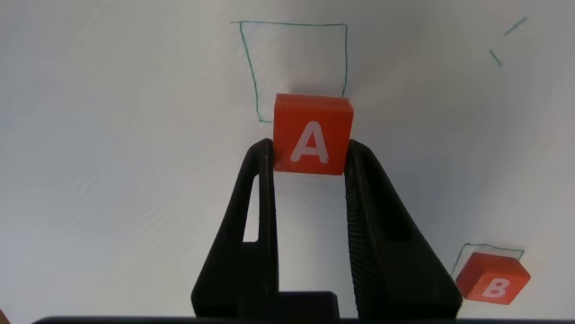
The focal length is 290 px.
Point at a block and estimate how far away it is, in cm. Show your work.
Position in the image: (312, 117)
Endpoints: (273, 131), (349, 137)
Apparent span = √((349 - 273)² + (137 - 131)²) = 76 px
True span ≈ 2.9 cm
Depth = focal length · true span / apparent span = 290 · 2.9 / 76 = 11.1 cm
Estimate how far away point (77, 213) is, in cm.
19.1
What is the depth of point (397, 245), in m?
0.08
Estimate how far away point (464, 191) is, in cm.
16.8
